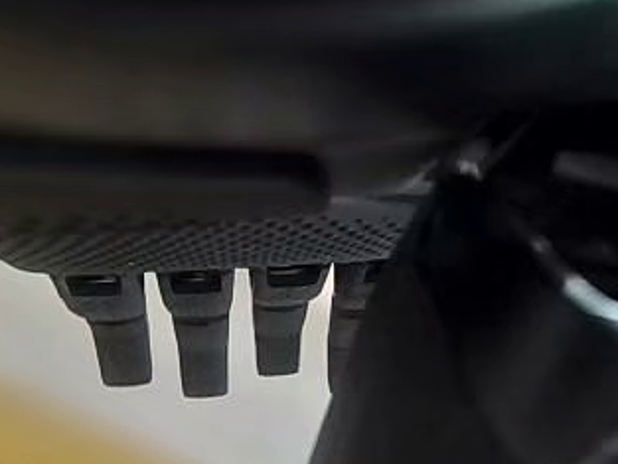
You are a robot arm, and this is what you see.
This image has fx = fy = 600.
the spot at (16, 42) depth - 5.2 cm
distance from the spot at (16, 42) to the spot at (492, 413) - 5.8 cm
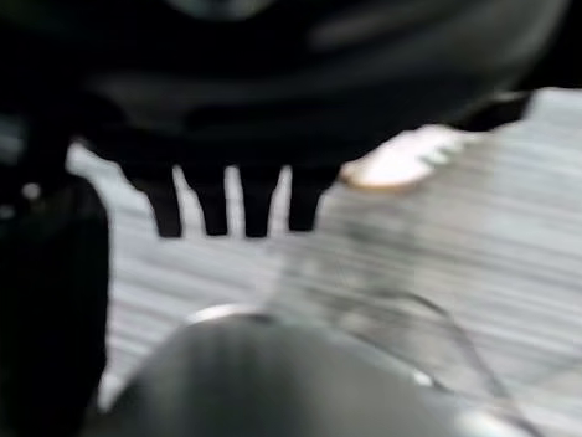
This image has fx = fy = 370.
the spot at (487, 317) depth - 53.8 cm
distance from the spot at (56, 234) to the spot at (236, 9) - 4.7 cm
